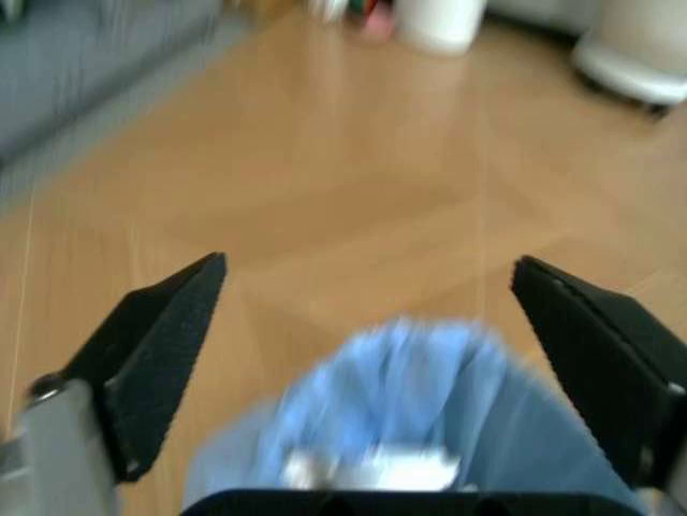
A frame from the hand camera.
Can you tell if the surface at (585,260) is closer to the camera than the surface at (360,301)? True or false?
false
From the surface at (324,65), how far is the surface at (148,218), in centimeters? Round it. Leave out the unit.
66
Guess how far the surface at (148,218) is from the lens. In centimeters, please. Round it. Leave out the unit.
61
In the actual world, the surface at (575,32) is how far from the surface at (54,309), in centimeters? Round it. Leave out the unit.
209
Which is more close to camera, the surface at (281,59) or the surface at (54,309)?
surface at (54,309)
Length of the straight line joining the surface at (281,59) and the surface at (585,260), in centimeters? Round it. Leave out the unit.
88
